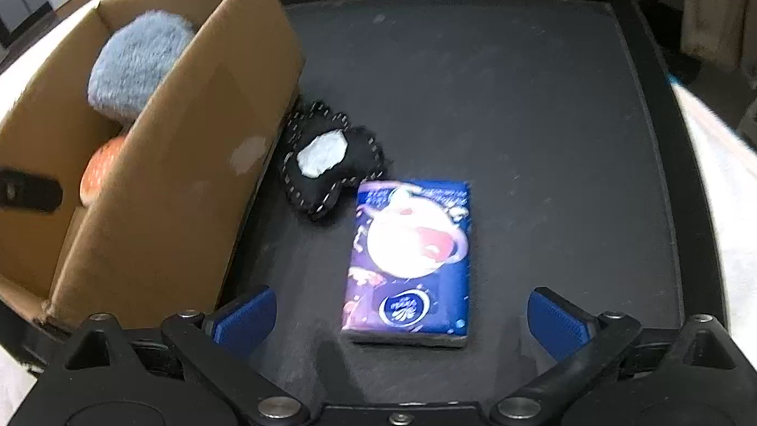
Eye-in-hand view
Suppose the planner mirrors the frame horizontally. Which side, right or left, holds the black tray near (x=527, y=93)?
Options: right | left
left
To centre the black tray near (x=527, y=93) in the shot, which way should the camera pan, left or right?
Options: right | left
right
